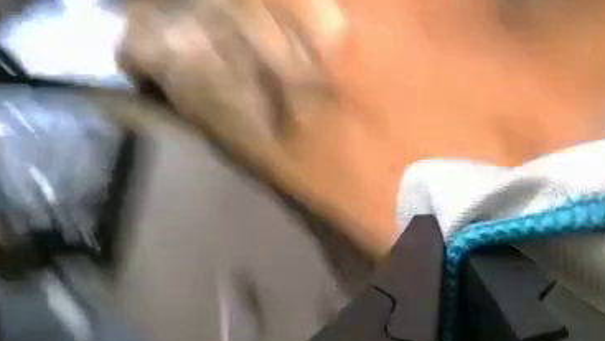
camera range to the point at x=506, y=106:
42 cm
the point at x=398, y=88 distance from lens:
50 cm
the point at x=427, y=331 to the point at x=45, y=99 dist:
73 cm
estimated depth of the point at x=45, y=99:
71 cm
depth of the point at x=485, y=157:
44 cm
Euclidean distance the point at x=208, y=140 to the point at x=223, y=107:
5 cm
